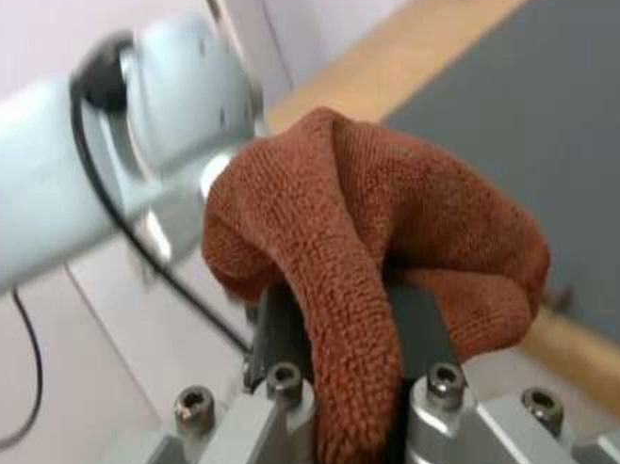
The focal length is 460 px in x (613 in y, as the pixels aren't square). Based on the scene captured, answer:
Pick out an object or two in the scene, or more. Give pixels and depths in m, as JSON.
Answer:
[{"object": "towel", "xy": [374, 229], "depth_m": 0.129}]

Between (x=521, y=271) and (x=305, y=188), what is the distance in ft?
0.274

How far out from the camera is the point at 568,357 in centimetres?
22.7

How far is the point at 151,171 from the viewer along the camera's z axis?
344 millimetres

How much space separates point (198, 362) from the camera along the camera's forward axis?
3.422ft

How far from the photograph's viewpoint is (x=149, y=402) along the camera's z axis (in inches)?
40.99

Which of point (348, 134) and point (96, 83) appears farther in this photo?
point (96, 83)

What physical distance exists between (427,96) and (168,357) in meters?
0.753

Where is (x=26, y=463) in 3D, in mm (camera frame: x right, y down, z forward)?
(-632, 388, 988)

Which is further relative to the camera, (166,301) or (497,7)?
(166,301)

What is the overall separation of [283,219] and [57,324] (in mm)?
1015

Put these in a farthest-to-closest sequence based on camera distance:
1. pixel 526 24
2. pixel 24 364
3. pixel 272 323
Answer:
1. pixel 24 364
2. pixel 526 24
3. pixel 272 323

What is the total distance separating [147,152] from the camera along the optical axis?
1.107 feet

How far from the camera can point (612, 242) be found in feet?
0.830

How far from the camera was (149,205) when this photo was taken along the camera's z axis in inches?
13.62

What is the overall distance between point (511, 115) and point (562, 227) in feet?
0.493

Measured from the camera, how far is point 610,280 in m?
0.236

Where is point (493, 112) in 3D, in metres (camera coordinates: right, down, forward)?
(0.166, -0.081, 0.427)
